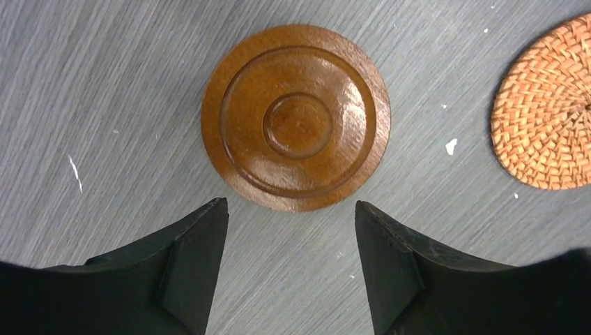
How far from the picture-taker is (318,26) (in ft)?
0.54

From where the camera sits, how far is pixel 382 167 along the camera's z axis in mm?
196

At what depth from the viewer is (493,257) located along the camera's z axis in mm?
225

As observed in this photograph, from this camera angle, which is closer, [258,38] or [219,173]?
[258,38]

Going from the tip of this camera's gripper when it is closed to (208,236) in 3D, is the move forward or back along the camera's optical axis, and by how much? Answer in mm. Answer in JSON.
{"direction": "back", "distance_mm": 34}

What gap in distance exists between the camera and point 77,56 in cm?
16.6

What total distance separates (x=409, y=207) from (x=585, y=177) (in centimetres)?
11.4

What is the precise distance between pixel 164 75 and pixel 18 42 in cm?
7.9

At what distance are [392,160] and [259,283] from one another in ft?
0.44

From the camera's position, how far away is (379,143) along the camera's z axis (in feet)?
0.59

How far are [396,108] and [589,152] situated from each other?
0.423 ft

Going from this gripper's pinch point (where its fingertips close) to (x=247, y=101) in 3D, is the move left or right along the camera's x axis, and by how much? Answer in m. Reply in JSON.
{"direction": "left", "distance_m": 0.025}

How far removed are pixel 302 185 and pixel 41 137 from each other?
0.536 ft

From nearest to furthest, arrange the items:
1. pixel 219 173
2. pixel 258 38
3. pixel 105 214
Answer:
pixel 258 38 < pixel 219 173 < pixel 105 214

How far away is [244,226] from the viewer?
210 mm

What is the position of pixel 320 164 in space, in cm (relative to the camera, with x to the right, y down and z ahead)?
(1.5, -0.3, 18.5)

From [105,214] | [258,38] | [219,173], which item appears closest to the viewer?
[258,38]

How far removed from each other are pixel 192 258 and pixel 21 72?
0.16m

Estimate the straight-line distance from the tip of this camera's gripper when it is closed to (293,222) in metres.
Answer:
0.06

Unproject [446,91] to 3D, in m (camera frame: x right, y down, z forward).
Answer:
(0.090, -0.046, 0.179)

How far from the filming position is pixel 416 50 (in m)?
0.17

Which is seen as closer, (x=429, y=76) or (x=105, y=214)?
(x=429, y=76)

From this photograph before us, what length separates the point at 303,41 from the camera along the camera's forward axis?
158 mm

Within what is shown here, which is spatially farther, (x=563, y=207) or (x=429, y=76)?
(x=563, y=207)

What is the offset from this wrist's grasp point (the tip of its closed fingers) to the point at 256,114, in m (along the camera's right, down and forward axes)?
(-0.020, -0.049, 0.023)

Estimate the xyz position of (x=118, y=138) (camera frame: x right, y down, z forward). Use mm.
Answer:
(-109, -19, 184)

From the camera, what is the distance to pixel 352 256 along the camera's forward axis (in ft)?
0.73
